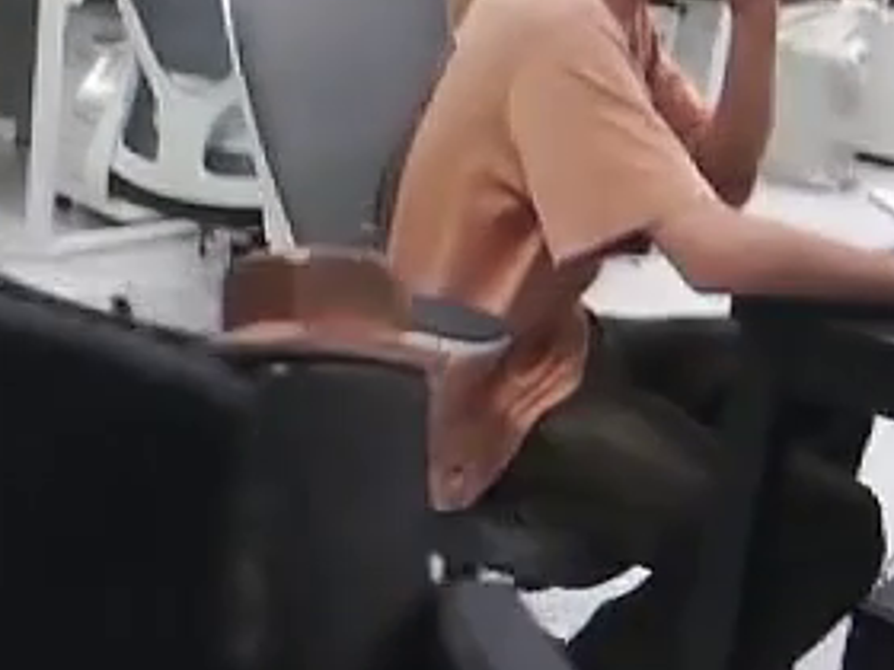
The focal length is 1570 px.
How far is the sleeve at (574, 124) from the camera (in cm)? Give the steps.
True span ~ 19.4 cm
Opposite edges: (537, 60), (640, 236)
Apparent span = sqrt((640 - 537)**2 + (236 - 60)**2) = 204 px
Distance from the camera = focal length * true span / apparent span = 1570 * 19.4 / 204 = 149.3 cm
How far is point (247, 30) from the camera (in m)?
1.73
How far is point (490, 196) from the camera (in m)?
1.57
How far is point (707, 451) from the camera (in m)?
1.62
